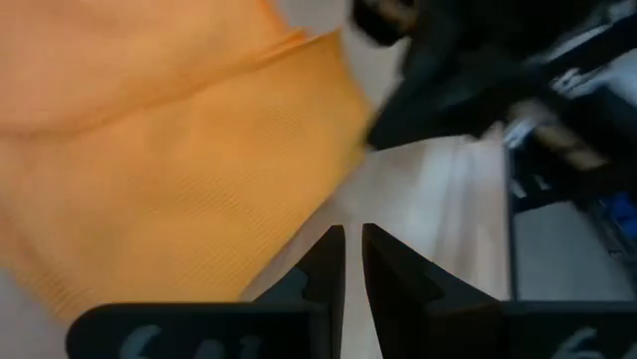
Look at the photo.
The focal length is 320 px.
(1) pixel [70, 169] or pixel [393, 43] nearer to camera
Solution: Pixel [70, 169]
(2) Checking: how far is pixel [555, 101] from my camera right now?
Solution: 6.5 in
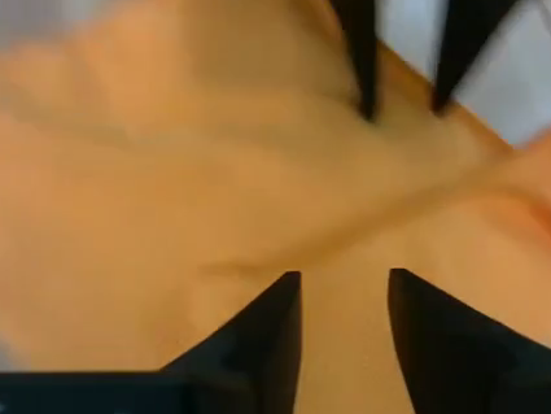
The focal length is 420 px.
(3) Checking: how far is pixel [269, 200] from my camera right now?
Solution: 6.6 in
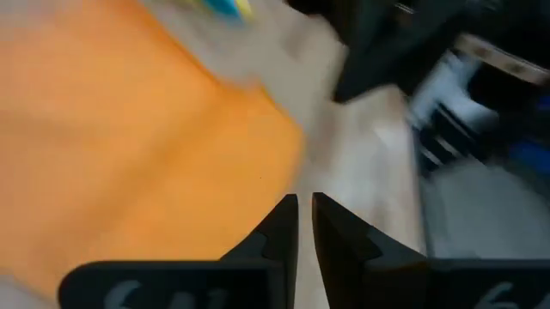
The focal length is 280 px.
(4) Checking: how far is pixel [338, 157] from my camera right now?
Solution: 12.2 in
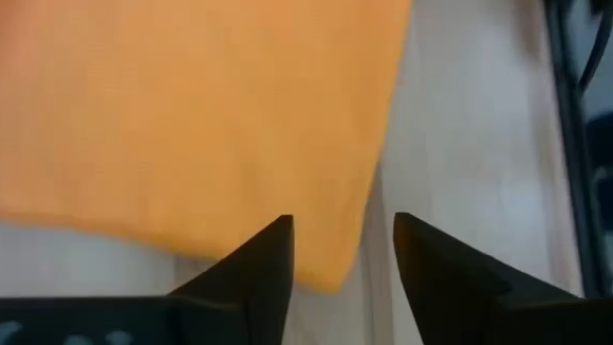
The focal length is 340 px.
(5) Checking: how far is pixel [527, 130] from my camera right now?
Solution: 8.4 in
